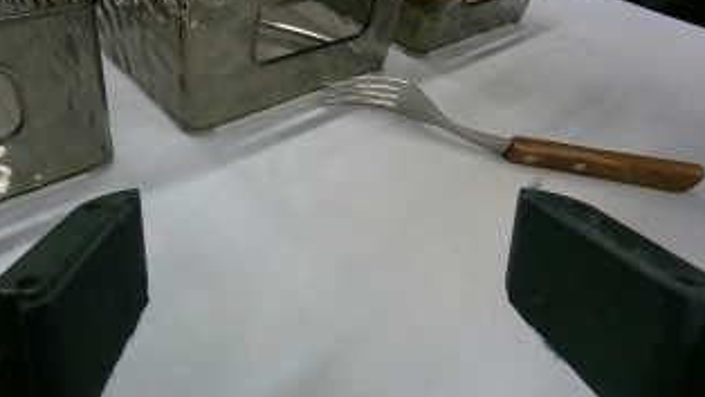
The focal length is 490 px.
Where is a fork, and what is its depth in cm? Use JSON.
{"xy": [394, 95], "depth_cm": 29.4}
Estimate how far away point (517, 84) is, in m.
0.33
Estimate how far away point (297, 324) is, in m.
0.17
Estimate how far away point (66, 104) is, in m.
0.19
